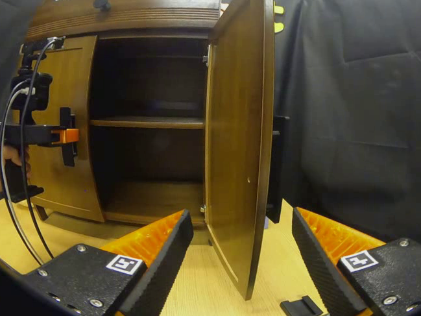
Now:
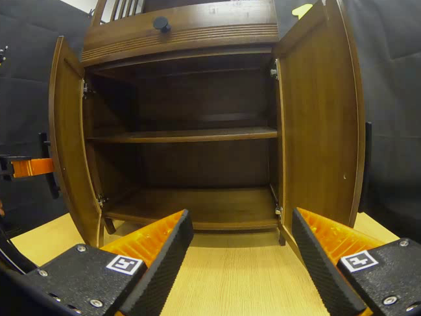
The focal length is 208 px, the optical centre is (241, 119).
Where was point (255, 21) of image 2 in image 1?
[196, 5]
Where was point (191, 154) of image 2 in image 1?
[123, 143]
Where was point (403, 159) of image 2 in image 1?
[346, 163]
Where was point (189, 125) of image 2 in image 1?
[123, 112]
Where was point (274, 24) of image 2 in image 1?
[216, 9]
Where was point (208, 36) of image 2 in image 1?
[145, 17]
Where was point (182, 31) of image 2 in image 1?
[122, 11]
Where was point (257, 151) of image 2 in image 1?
[191, 144]
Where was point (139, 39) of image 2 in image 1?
[80, 17]
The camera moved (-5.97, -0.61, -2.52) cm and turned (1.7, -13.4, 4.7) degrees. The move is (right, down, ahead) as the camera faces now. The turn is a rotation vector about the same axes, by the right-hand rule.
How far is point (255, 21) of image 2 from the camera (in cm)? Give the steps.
In image 1: (196, 5)
Lens distortion: too large to triangulate
Estimated depth ~ 44.4 cm
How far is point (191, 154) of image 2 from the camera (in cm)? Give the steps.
In image 1: (123, 143)
Lens distortion: too large to triangulate
Estimated depth ~ 76.3 cm
